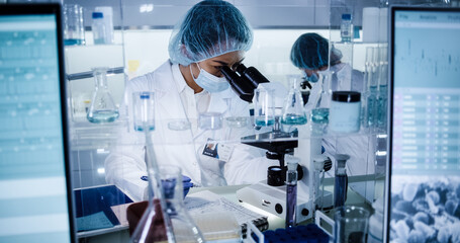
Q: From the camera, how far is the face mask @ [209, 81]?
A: 2.04 m, roughly.
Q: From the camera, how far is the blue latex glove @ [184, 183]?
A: 1.28 m, roughly.
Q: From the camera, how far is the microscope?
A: 1.29 m, roughly.
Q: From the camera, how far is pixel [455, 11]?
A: 1.02 m, roughly.
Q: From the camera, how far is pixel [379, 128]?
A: 1.17 m, roughly.
